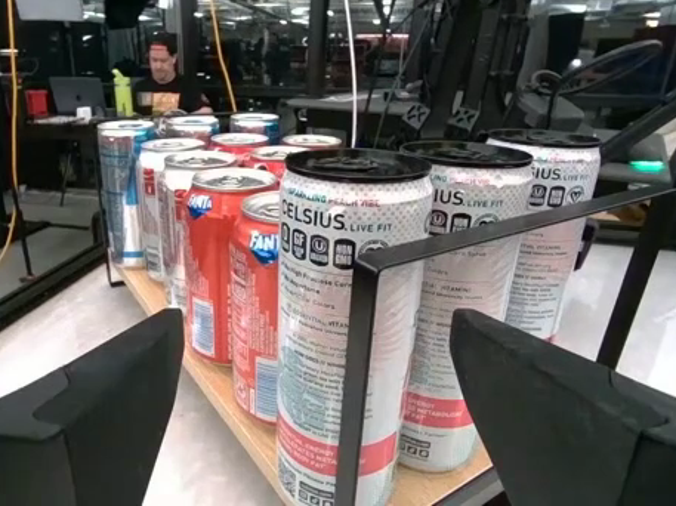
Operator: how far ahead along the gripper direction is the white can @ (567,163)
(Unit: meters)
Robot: Approximately 0.135 meters
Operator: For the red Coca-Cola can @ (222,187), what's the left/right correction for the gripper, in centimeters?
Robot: 3.9 centimeters left
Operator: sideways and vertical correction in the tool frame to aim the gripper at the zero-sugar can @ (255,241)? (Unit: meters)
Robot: 0.018 meters left, 0.022 meters down
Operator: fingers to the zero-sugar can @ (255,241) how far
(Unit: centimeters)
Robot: Approximately 12.2 centimeters
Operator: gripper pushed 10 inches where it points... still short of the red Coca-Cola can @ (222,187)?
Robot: Nope
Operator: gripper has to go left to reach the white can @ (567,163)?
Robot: Nope
